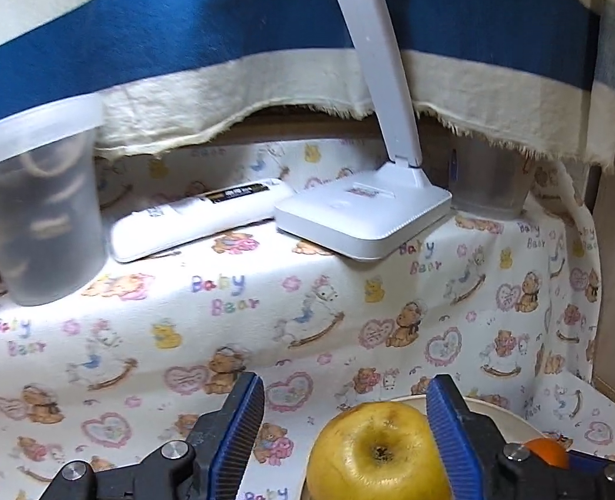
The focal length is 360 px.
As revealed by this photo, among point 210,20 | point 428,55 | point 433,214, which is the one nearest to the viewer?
point 210,20

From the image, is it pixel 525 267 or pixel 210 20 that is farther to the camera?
pixel 525 267

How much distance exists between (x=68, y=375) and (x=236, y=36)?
232 mm

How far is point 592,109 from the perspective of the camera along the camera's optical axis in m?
0.173

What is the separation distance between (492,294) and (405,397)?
0.115 metres

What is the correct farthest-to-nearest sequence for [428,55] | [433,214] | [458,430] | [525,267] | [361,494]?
1. [525,267]
2. [433,214]
3. [428,55]
4. [361,494]
5. [458,430]

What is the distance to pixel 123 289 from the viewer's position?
183mm

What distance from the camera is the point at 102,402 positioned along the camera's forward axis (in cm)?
18.6

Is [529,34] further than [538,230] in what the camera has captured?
No

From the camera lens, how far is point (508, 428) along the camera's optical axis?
22.3 cm

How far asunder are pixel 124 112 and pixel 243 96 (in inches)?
3.33

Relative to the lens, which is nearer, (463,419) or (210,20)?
(463,419)

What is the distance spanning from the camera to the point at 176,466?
6.4 centimetres

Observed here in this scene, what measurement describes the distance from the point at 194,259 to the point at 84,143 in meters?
0.097

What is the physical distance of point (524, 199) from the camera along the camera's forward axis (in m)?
0.281

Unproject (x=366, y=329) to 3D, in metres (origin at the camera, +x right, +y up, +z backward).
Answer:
(0.040, -0.054, -0.240)

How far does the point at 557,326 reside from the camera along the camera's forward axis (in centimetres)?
31.4

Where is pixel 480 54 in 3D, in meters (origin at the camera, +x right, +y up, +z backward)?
(0.101, 0.123, -0.180)

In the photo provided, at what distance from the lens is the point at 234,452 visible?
0.252 feet

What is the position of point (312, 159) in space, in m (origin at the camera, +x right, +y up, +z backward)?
(0.003, 0.078, -0.307)

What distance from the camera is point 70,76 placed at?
17.8cm

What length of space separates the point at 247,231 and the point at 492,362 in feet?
0.754

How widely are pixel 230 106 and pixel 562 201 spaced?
320 millimetres
